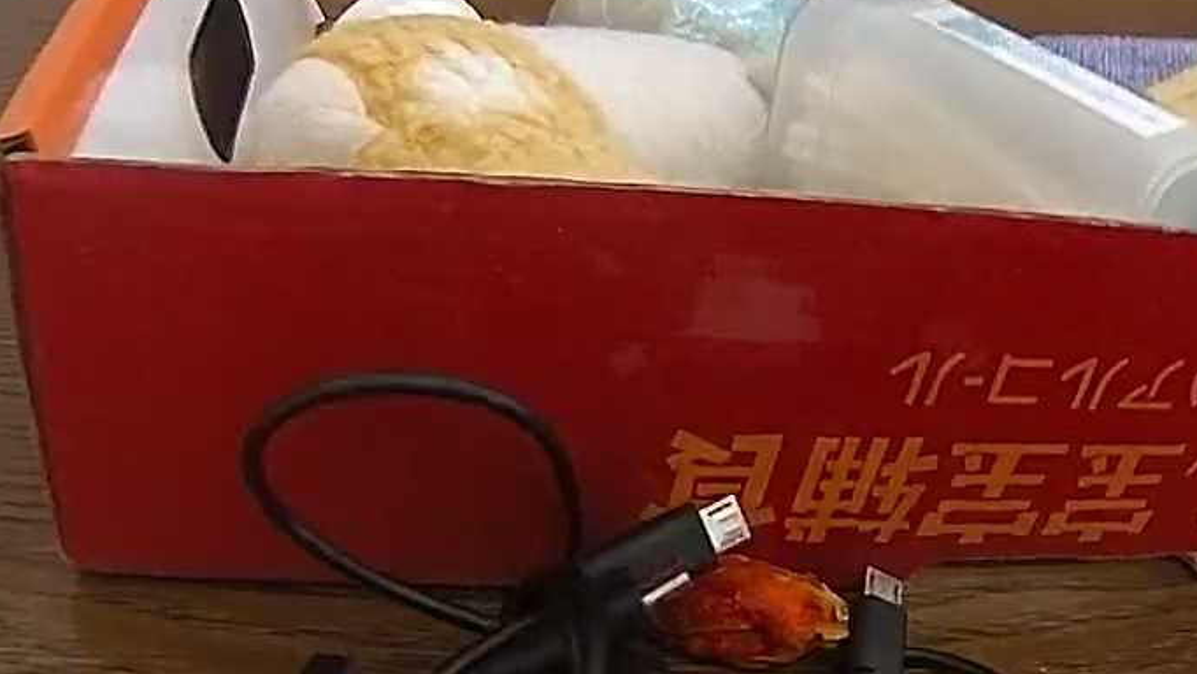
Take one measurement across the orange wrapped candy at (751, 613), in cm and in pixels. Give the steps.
Actual size ≈ 1.7 cm
Opposite edges: (738, 670), (765, 561)
Apparent size = √((765 - 738)² + (670 - 561)²) = 112 px
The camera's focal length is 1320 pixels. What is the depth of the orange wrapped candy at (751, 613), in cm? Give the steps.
Distance from the camera = focal length × actual size / apparent size = 1320 × 1.7 / 112 = 20.0 cm
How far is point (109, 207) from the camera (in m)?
0.157
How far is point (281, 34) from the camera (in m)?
0.333
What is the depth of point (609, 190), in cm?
15.8
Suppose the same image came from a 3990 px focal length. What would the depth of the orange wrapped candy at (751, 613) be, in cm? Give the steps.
Distance from the camera = focal length × actual size / apparent size = 3990 × 1.7 / 112 = 60.6 cm
